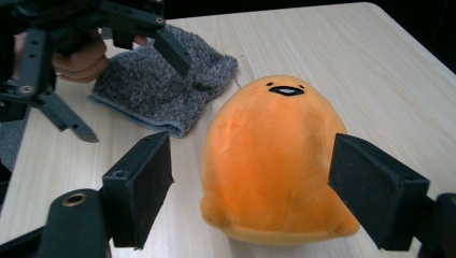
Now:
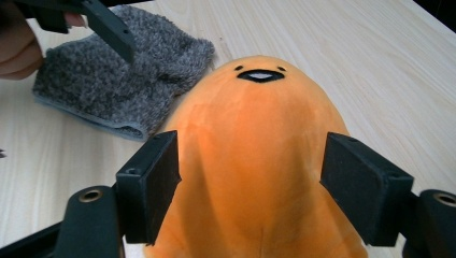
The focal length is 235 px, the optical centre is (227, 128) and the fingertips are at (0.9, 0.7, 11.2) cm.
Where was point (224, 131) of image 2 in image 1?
[262, 128]
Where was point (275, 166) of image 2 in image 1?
[299, 153]
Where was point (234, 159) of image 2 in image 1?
[270, 147]
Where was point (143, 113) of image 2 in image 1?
[181, 114]
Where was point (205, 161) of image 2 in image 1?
[248, 149]
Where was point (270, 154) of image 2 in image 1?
[295, 145]
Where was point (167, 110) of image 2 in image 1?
[199, 113]
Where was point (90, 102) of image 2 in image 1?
[138, 103]
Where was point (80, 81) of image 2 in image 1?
[131, 85]
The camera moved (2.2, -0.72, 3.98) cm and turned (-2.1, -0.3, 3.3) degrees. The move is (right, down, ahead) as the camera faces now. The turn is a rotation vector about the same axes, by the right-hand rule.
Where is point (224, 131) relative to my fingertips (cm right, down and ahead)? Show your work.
In image 1: (262, 128)
Lens distortion: small
With the camera's turn undone = (262, 128) rotated by (2.1, 0.3, -3.3) degrees = (263, 117)
Parallax in x = 263 - 224 = 39 px
Pixels from centre = 263 - 227 = 36 px
Depth = (focal length * move right - pixels from centre * move ahead) / parallax = (235 * 2.2 - 36 * 3.98) / 39 = (517 - 143.28) / 39 = 373.72 / 39 = 9.6 cm
Right of the camera = (x - centre x) * depth / focal length = (224 - 227) * 9.6 / 235 = -0.1 cm
Down from the camera = (y - centre y) * depth / focal length = (131 - 128) * 9.6 / 235 = 0.1 cm
Offset = (right, down, depth) - fingertips = (-0.1, 0.1, 9.6) - (0.9, 0.7, 11.2) = (-1.0, -0.6, -1.6) cm
Between the fingers? maybe
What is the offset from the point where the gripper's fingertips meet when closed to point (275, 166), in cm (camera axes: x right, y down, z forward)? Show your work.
In image 1: (299, 153)
Lens distortion: small
With the camera's turn undone = (299, 153) rotated by (2.1, 0.3, -3.3) degrees = (301, 140)
Parallax in x = 301 - 275 = 26 px
Pixels from centre = 301 - 227 = 74 px
Depth = (focal length * move right - pixels from centre * move ahead) / parallax = (235 * 2.2 - 74 * 3.98) / 26 = (517 - 294.52) / 26 = 222.48 / 26 = 8.6 cm
Right of the camera = (x - centre x) * depth / focal length = (275 - 227) * 8.6 / 235 = 1.8 cm
Down from the camera = (y - centre y) * depth / focal length = (166 - 128) * 8.6 / 235 = 1.4 cm
Offset = (right, down, depth) - fingertips = (1.8, 1.4, 8.6) - (0.9, 0.7, 11.2) = (0.9, 0.7, -2.6) cm
Between the fingers? maybe
